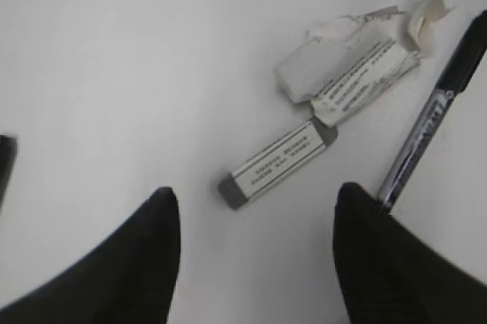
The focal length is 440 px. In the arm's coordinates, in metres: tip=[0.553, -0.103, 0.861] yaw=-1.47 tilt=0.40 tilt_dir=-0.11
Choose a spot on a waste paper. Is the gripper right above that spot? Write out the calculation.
Waste paper: at (352, 64)
Spot straight below the gripper: (242, 177)
Gap right in the image ≈ 0.048 m
Gap up in the image ≈ 0.050 m
Image right, in the arm's axes = (cos(yaw), sin(yaw)) = (cos(-1.47), sin(-1.47)) = (0.101, -0.995)
Image up, in the arm's axes = (-sin(yaw), cos(yaw)) = (0.995, 0.101)
Move = gap right * image right + gap up * image up = 0.048 * (0.101, -0.995) + 0.050 * (0.995, 0.101) = (0.055, -0.043) m
New position = tip + move = (0.553, -0.103) + (0.055, -0.043) = (0.608, -0.146) m
Distance to move = sqrt(0.055^2 + (-0.043)^2) = 0.070 m
Lined up (within 0.02 m)? 0.070 >= 0.02, so no
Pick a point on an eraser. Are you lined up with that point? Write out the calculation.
Eraser: at (276, 163)
Spot straight below the gripper: (242, 177)
Gap right in the image ≈ 0.016 m
Gap up in the image ≈ 0.005 m
Image right, in the arm's axes = (cos(yaw), sin(yaw)) = (cos(-1.47), sin(-1.47)) = (0.101, -0.995)
Image up, in the arm's axes = (-sin(yaw), cos(yaw)) = (0.995, 0.101)
Move = gap right * image right + gap up * image up = 0.016 * (0.101, -0.995) + 0.005 * (0.995, 0.101) = (0.007, -0.015) m
New position = tip + move = (0.553, -0.103) + (0.007, -0.015) = (0.560, -0.118) m
Distance to move = sqrt(0.007^2 + (-0.015)^2) = 0.017 m
Lined up (within 0.02 m)? 0.017 < 0.02, so yes
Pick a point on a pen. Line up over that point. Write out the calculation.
Pen: at (436, 108)
Spot straight below the gripper: (242, 177)
Gap right in the image ≈ 0.098 m
Gap up in the image ≈ 0.031 m
Image right, in the arm's axes = (cos(yaw), sin(yaw)) = (cos(-1.47), sin(-1.47)) = (0.101, -0.995)
Image up, in the arm's axes = (-sin(yaw), cos(yaw)) = (0.995, 0.101)
Move = gap right * image right + gap up * image up = 0.098 * (0.101, -0.995) + 0.031 * (0.995, 0.101) = (0.041, -0.094) m
New position = tip + move = (0.553, -0.103) + (0.041, -0.094) = (0.594, -0.197) m
Distance to move = sqrt(0.041^2 + (-0.094)^2) = 0.103 m
Already lined up (within 0.02 m)? 0.103 >= 0.02, so no
